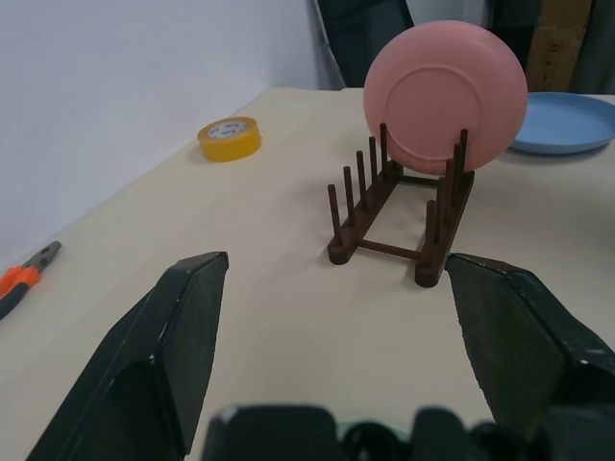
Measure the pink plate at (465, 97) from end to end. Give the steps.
Physical span ≈ 15.8 cm
Edge pixels: (364, 97), (527, 97)
Apparent span = 527 − 364 = 163 px
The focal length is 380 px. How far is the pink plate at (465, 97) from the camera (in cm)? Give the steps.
Depth = focal length × physical span / apparent span = 380 × 15.8 / 163 = 36.8 cm
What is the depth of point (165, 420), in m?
0.065
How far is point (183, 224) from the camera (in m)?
0.502
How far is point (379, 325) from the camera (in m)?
0.336
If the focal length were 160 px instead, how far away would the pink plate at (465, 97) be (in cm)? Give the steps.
Depth = focal length × physical span / apparent span = 160 × 15.8 / 163 = 15.5 cm
